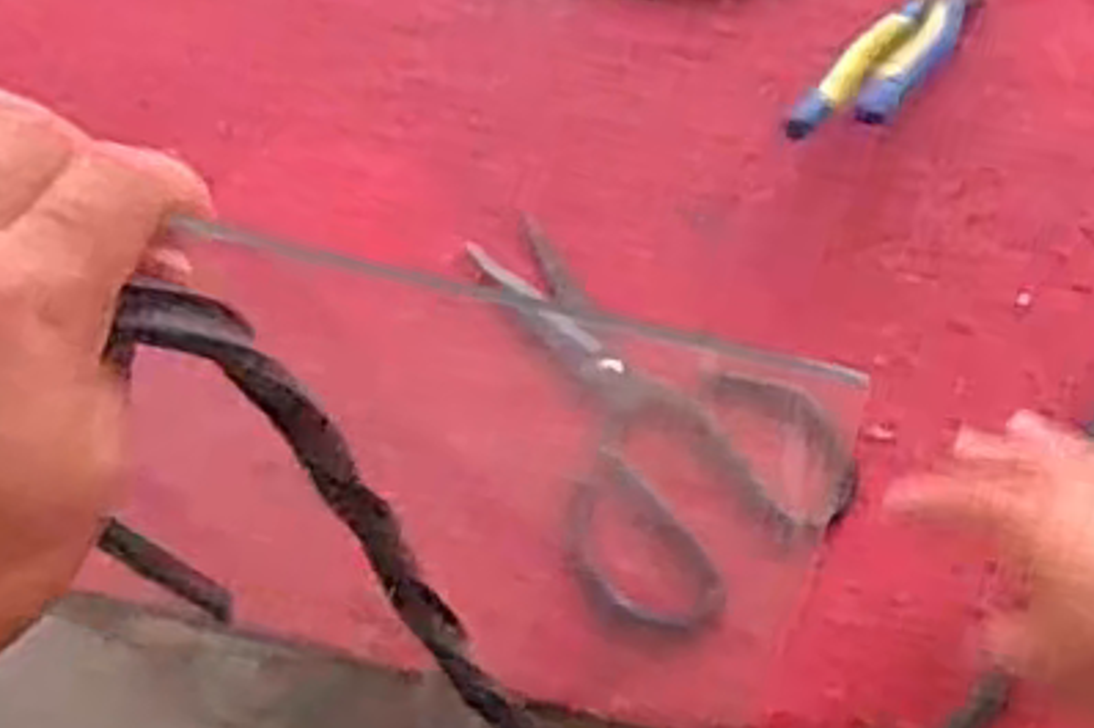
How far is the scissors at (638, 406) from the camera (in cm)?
74.8
